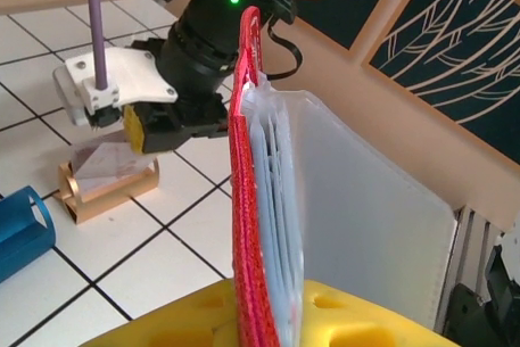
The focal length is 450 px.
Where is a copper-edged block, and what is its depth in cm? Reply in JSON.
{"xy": [90, 205], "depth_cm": 43.8}
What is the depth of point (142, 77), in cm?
34.4
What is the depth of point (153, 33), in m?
0.772
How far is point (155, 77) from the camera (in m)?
0.352
